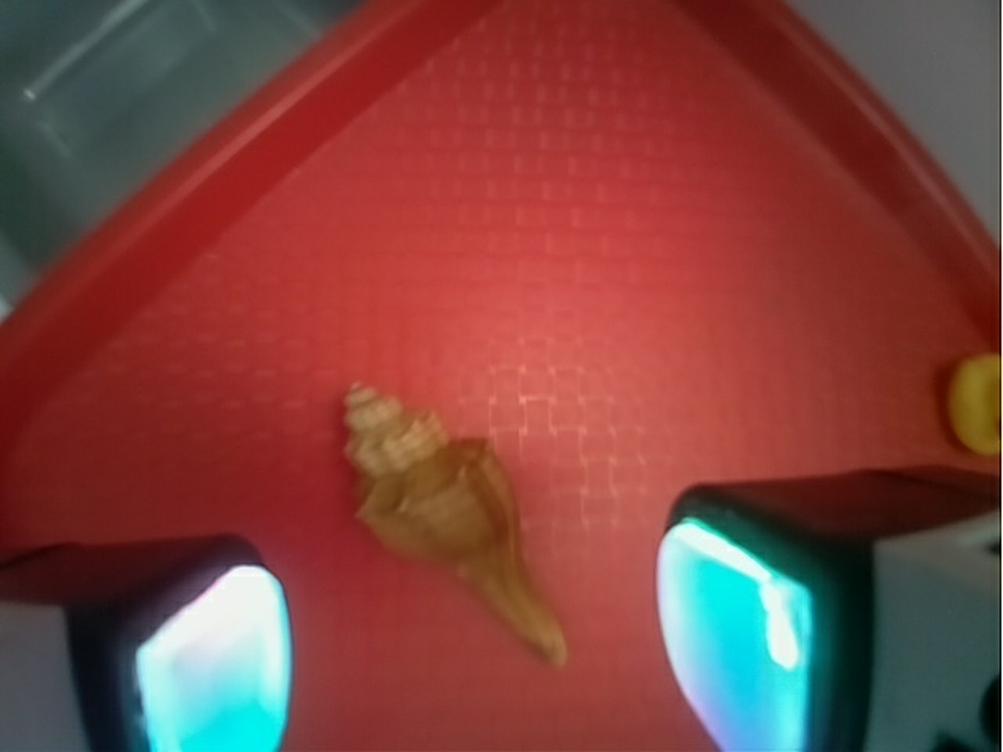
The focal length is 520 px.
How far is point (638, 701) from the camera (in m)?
0.14
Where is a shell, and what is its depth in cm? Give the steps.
Position in the image: (436, 500)
Opposite edges: (434, 559), (500, 464)
Span in the image = sqrt((500 - 434)^2 + (559 - 464)^2) = 116 px
Real span ≈ 2.5 cm
Distance from the camera = focal length * real span / span in the image = 520 * 2.5 / 116 = 11.2 cm
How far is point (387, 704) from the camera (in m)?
0.13
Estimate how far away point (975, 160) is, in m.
0.17
